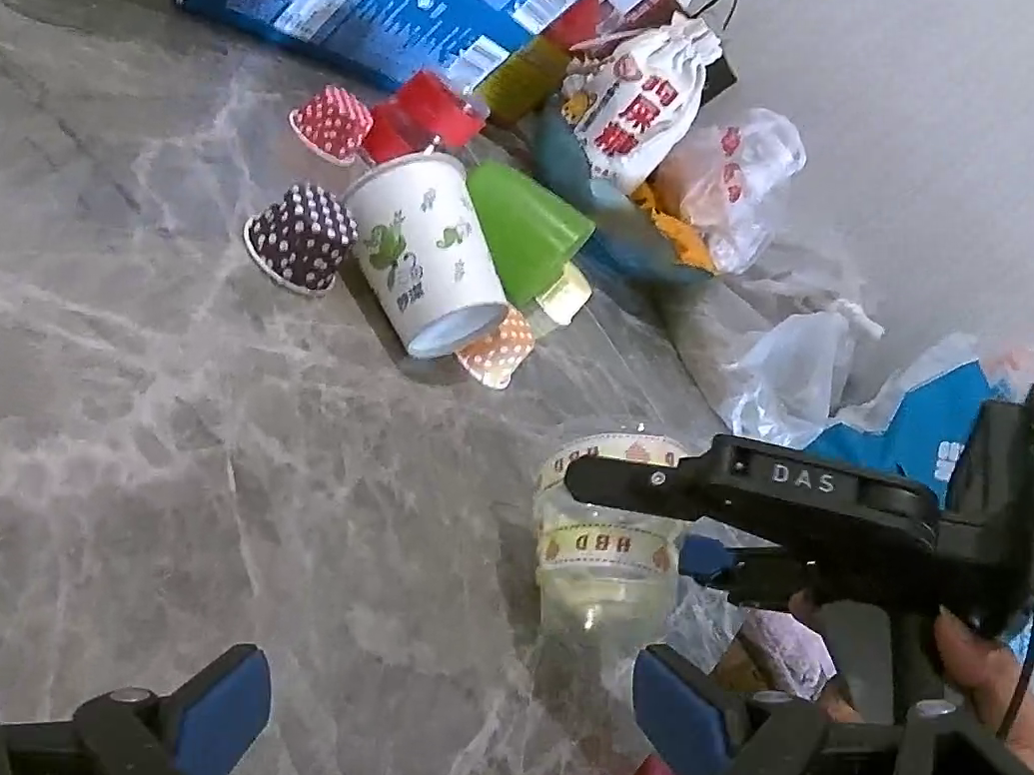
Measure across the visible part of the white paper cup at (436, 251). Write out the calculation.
Real size ≈ 5.7 cm
Opposite edges: (366, 274), (483, 236)
Size in the image = √((483 − 366)² + (274 − 236)²) = 123 px
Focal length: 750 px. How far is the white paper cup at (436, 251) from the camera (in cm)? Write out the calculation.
Depth = focal length × real size / size in the image = 750 × 5.7 / 123 = 34.8 cm
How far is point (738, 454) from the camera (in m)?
0.232
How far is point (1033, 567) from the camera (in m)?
0.197
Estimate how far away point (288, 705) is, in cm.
20.4
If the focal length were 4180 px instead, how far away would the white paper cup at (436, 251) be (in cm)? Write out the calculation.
Depth = focal length × real size / size in the image = 4180 × 5.7 / 123 = 193.7 cm
